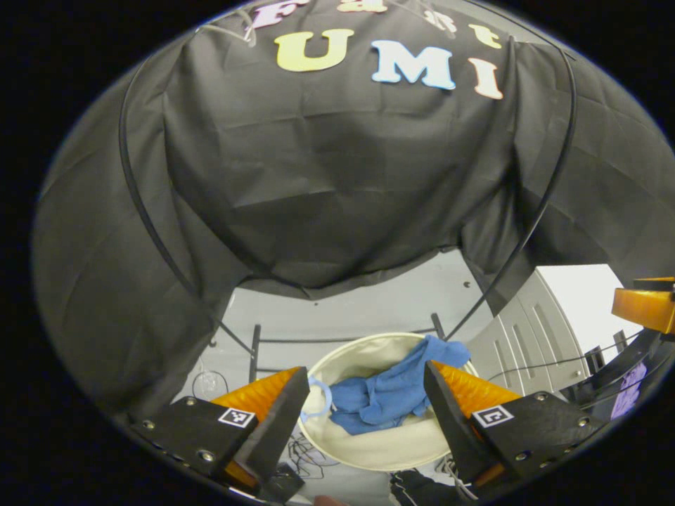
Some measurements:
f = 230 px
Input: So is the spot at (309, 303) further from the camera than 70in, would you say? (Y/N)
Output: N
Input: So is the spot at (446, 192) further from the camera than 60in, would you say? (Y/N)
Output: N
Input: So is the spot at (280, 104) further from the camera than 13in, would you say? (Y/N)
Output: Y
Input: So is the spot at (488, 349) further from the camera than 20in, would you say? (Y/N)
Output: Y
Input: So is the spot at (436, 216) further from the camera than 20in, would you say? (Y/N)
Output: Y
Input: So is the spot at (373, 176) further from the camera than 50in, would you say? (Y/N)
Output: N
